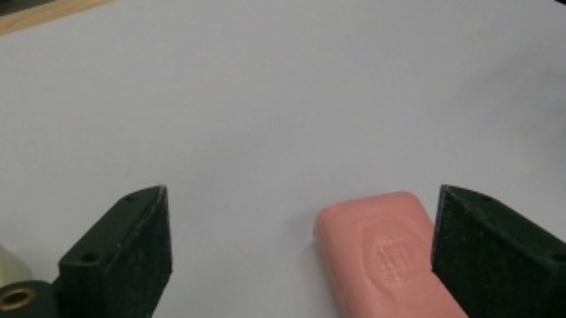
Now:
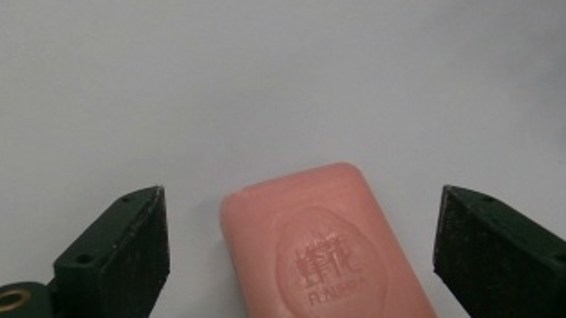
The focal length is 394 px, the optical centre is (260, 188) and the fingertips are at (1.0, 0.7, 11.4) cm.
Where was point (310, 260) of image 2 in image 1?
[387, 253]
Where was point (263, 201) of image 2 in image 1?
[350, 213]
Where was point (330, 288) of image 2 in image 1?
[401, 272]
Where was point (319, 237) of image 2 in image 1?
[392, 239]
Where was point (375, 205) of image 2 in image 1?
[430, 221]
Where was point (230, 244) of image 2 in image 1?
[324, 243]
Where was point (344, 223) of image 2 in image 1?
[409, 231]
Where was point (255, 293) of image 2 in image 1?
[349, 273]
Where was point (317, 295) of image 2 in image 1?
[393, 276]
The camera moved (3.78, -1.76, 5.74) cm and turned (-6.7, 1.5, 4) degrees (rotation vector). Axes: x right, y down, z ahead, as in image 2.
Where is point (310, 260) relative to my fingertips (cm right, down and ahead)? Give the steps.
Match in image 1: (387, 253)
Lens distortion: small
With the camera's turn undone = (387, 253) rotated by (6.7, -1.5, -4) degrees = (377, 198)
Parallax in x = 377 − 310 = 67 px
Pixels from centre = 377 − 260 = 117 px
Depth = (focal length × move right − pixels from centre × move ahead) ÷ parallax = (394 × 3.78 − 117 × 5.74) ÷ 67 = (1489.32 − 671.58) ÷ 67 = 817.74 ÷ 67 = 12.2 cm
Right of the camera = (x − centre x) × depth ÷ focal length = (310 − 260) × 12.2 ÷ 394 = 1.5 cm
Down from the camera = (y − centre y) × depth ÷ focal length = (260 − 188) × 12.2 ÷ 394 = 2.2 cm
Offset = (right, down, depth) − fingertips = (1.5, 2.2, 12.2) − (1.0, 0.7, 11.4) = (0.5, 1.5, 0.8) cm
Between the fingers? maybe
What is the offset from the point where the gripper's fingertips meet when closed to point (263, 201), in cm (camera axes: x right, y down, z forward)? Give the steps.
Match in image 1: (350, 213)
Lens distortion: small
With the camera's turn undone = (350, 213) rotated by (6.7, -1.5, -4) degrees = (339, 161)
Parallax in x = 339 − 263 = 76 px
Pixels from centre = 339 − 260 = 79 px
Depth = (focal length × move right − pixels from centre × move ahead) ÷ parallax = (394 × 3.78 − 79 × 5.74) ÷ 76 = (1489.32 − 453.46) ÷ 76 = 1035.86 ÷ 76 = 13.6 cm
Right of the camera = (x − centre x) × depth ÷ focal length = (263 − 260) × 13.6 ÷ 394 = 0.1 cm
Down from the camera = (y − centre y) × depth ÷ focal length = (201 − 188) × 13.6 ÷ 394 = 0.4 cm
Offset = (right, down, depth) − fingertips = (0.1, 0.4, 13.6) − (1.0, 0.7, 11.4) = (-0.9, -0.3, 2.2) cm
Between the fingers? no
